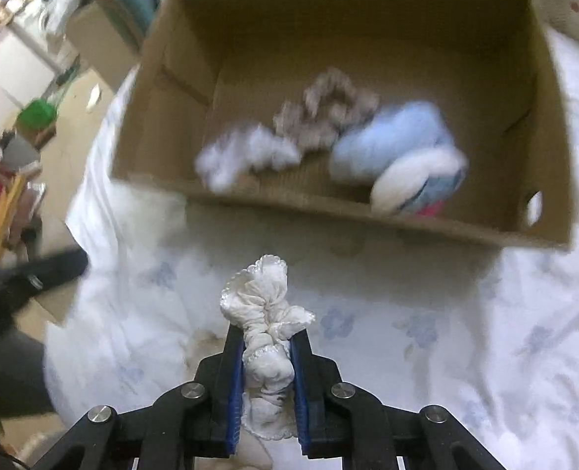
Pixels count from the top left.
Camera-to-white frilly scrunchie seen at (265, 300) range? Round it. Don't use digits.

Eleven centimetres

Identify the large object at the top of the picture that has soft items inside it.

It is an open cardboard box.

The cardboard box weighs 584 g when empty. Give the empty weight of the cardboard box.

584 g

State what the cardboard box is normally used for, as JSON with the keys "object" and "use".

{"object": "cardboard box", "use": "storing or carrying things"}

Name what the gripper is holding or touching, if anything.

a white scrunchie

